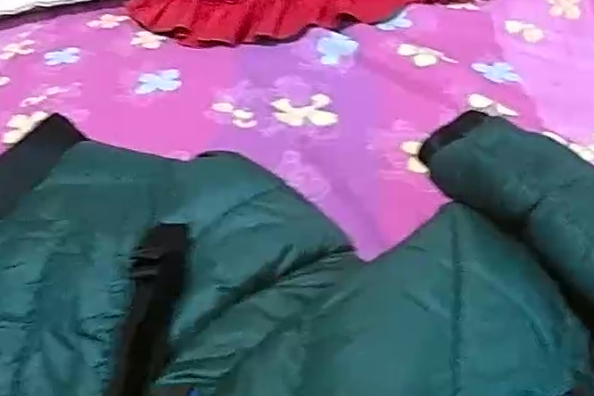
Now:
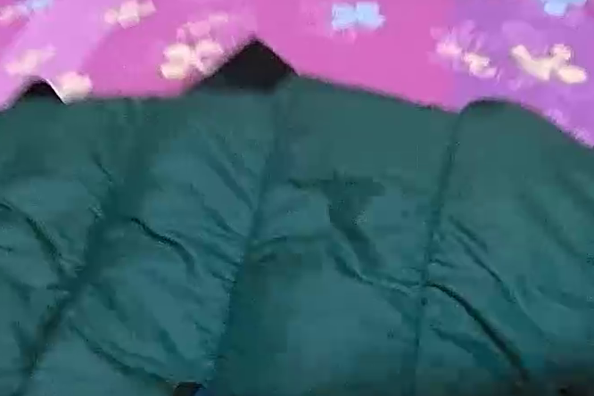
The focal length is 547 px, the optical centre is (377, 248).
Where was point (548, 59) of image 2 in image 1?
[307, 107]
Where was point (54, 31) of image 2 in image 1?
out of view
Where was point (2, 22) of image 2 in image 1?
out of view
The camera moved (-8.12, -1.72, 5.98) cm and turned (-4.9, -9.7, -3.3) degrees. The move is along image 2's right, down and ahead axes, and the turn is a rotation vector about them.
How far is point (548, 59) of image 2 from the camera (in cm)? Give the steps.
Same point in image 1: (307, 107)
Lens distortion: too large to triangulate
Depth by eye ≈ 29.8 cm
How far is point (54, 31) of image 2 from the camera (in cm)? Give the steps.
Same point in image 1: out of view, so can't triangulate
Depth by eye ≈ 37.8 cm
